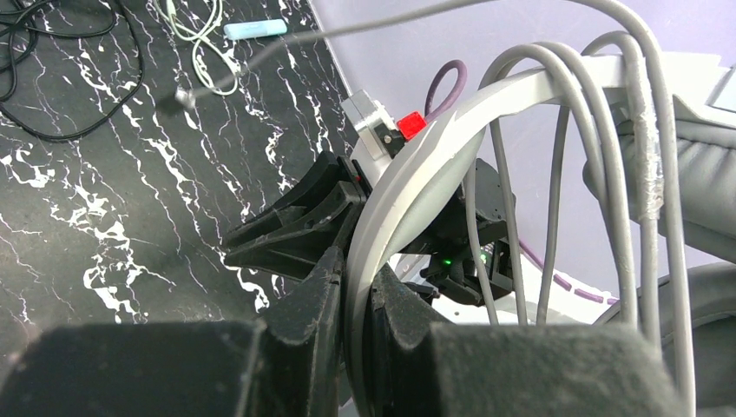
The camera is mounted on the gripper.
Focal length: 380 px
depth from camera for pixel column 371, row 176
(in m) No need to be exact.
Its depth is about 0.30 m.
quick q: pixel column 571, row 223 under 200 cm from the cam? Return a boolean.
true
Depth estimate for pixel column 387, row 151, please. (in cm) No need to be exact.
Pixel column 387, row 151 sits about 28 cm away.
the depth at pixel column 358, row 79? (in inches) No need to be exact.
Roughly 31 in from the viewpoint.
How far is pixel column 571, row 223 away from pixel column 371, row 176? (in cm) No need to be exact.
About 52 cm, straight-line.
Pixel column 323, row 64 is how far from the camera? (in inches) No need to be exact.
About 28 in from the camera.
